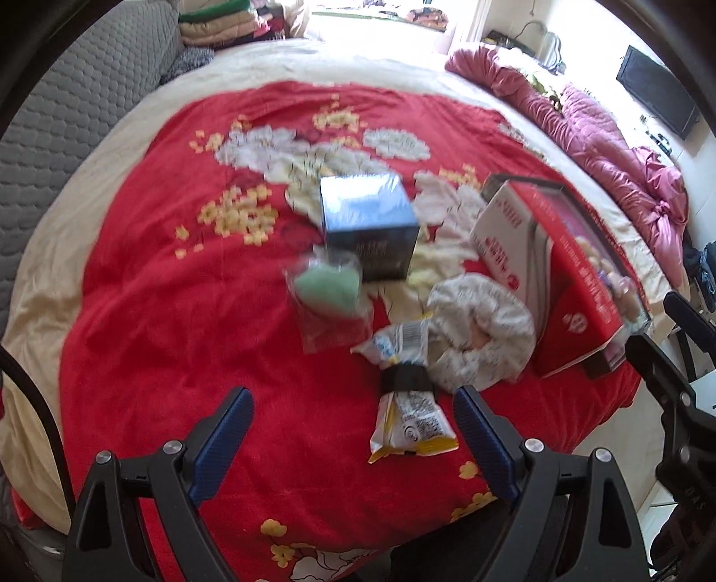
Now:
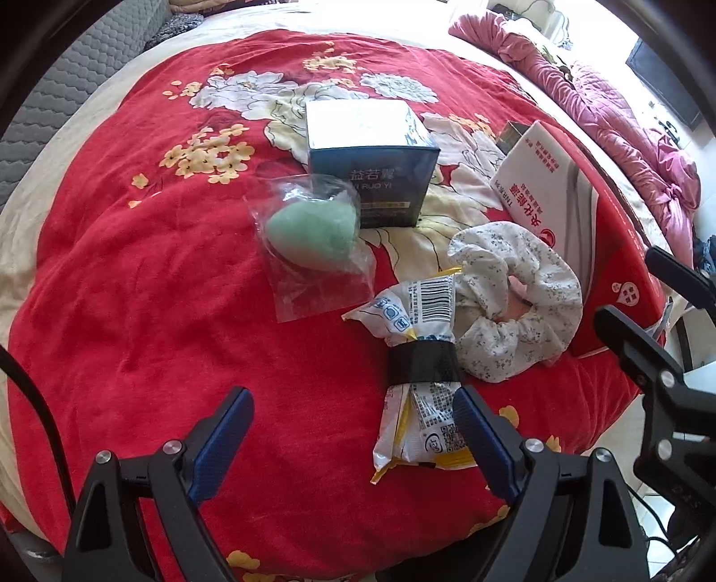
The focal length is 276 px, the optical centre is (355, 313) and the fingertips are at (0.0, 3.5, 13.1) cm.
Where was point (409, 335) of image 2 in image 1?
[393, 361]
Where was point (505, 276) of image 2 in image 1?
[467, 317]
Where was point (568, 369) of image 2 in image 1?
[528, 385]
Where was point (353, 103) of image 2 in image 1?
[356, 182]
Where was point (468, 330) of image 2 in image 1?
[440, 357]
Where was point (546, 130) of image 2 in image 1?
[514, 190]
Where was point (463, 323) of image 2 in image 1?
[437, 352]
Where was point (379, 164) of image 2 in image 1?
[376, 238]
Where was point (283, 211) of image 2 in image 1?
[307, 275]
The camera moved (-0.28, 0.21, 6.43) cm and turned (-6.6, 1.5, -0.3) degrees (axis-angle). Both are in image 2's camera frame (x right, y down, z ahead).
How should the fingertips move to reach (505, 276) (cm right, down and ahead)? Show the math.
Match in image 1: (467, 317)
Lens distortion: too large to triangulate
Depth: about 13.8 cm
Right of the camera: about 8.5 cm
Down from the camera: about -2.1 cm
Offset = (right, down, depth) - fingertips = (8.5, -2.1, 13.8) - (0.0, 3.5, 13.1) = (8.5, -5.6, 0.7) cm
Would the fingertips close on that exact spot? no
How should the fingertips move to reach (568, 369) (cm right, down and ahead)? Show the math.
Match in image 1: (528, 385)
Lens distortion: too large to triangulate
Depth: about 15.9 cm
Right of the camera: about 16.1 cm
Down from the camera: about 4.2 cm
Offset = (right, down, depth) - fingertips = (16.1, 4.2, 15.9) - (0.0, 3.5, 13.1) = (16.1, 0.7, 2.8) cm
Would the fingertips close on that exact spot? no
